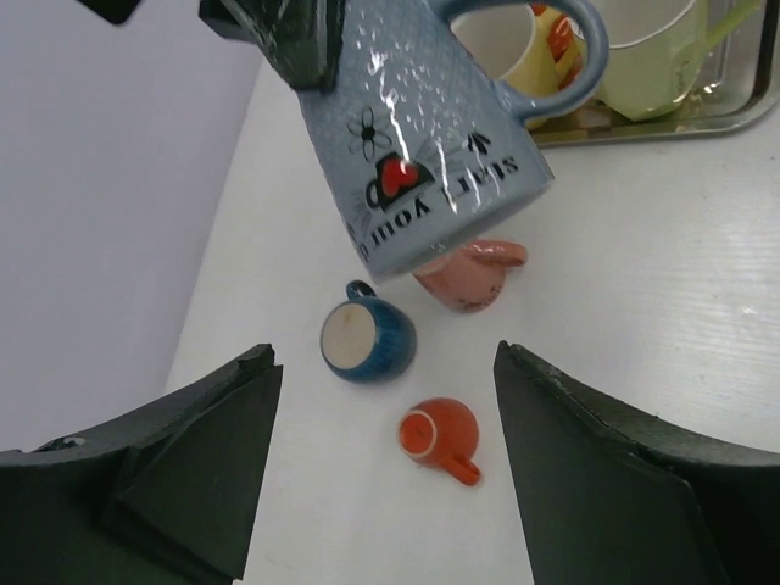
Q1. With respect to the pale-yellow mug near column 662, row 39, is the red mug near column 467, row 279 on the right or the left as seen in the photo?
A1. left

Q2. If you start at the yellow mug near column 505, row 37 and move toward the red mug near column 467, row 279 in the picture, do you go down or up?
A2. down

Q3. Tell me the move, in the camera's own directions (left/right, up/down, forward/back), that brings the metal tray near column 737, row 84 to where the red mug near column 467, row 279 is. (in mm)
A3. left 208 / down 151 / forward 28

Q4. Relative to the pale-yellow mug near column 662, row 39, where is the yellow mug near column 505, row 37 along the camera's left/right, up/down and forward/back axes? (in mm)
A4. left 77 / up 57 / forward 101

